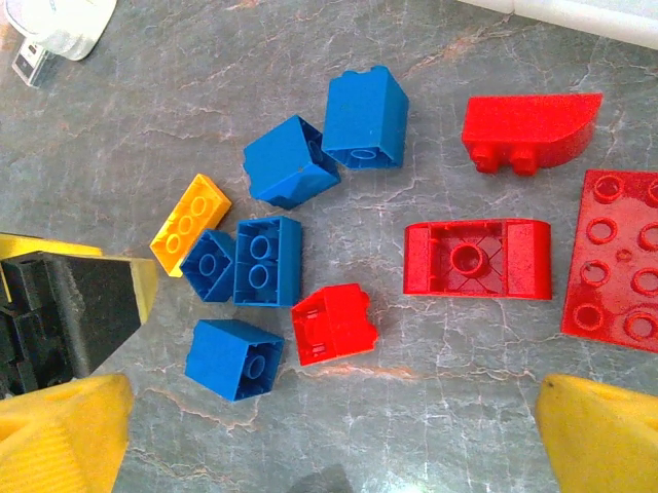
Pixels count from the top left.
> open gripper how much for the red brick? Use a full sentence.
The red brick is roughly 32 mm across.
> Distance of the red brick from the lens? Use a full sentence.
The red brick appears at a camera distance of 177 mm.
